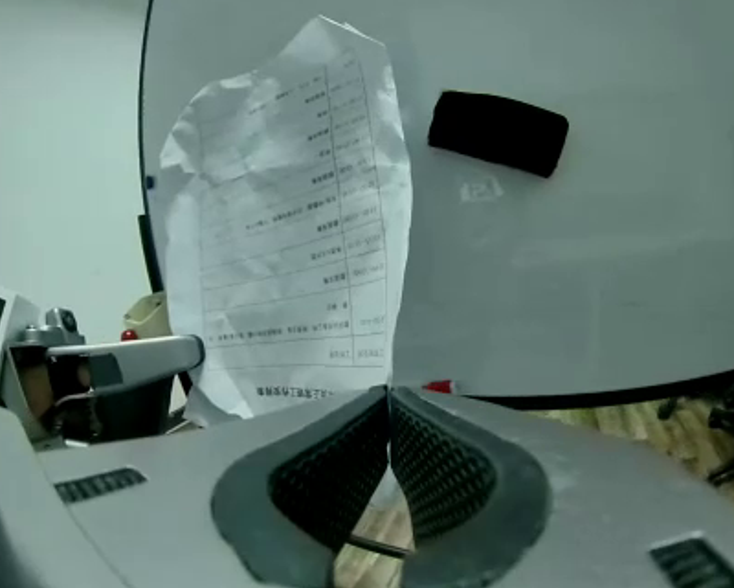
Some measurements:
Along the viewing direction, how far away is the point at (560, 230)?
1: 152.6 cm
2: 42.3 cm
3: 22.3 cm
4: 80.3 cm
3

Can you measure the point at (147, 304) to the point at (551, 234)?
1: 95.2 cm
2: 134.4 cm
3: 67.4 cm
3

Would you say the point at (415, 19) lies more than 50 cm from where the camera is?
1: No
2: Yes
1

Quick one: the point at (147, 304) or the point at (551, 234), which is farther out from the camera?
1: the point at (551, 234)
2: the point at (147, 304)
2

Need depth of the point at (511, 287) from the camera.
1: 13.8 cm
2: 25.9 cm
2

